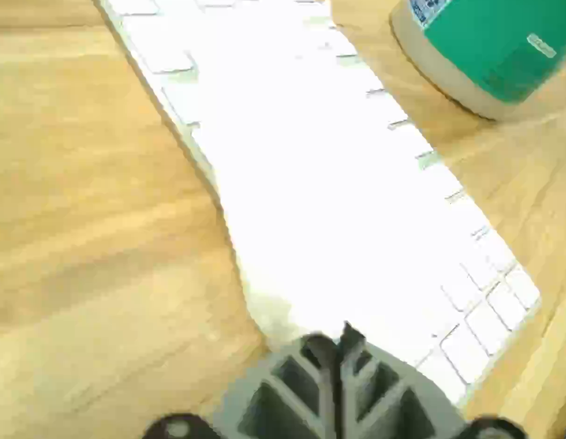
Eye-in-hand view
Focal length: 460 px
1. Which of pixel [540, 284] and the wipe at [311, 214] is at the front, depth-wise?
wipe at [311, 214]
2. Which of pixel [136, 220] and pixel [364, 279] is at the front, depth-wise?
pixel [136, 220]
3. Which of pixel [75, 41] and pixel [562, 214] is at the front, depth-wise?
pixel [75, 41]
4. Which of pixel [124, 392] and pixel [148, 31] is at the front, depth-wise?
pixel [124, 392]
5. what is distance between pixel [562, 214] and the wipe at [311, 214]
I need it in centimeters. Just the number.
21.0
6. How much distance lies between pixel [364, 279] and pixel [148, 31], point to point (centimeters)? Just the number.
11.4
